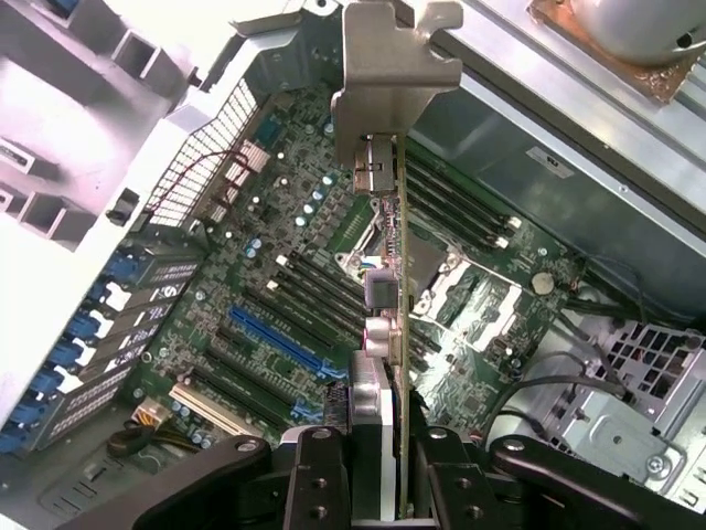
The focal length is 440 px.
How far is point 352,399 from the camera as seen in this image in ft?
0.401

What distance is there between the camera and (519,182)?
32.1cm

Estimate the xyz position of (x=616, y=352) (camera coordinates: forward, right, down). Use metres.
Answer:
(0.384, 0.235, 0.074)

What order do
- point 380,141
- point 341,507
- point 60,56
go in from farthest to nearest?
point 60,56 > point 380,141 > point 341,507

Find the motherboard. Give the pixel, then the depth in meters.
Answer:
[277, 319], 0.372 meters

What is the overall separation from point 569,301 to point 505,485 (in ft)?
1.107

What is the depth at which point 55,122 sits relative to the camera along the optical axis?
37.7 cm

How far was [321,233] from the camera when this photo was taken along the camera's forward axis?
370mm

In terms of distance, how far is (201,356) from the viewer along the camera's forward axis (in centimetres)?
37.4

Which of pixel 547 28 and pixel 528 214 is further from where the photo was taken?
pixel 547 28

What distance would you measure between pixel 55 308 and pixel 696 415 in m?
0.417

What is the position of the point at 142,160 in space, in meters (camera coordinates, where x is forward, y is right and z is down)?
(0.220, -0.107, -0.056)

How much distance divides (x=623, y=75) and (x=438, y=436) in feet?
1.399

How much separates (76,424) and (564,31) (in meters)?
0.522

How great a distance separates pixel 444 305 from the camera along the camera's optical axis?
370mm

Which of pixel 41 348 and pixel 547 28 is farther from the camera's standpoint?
pixel 547 28

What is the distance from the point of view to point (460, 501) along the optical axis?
7.8 cm

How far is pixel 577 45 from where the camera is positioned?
1.299 ft

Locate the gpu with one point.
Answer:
(380,331)
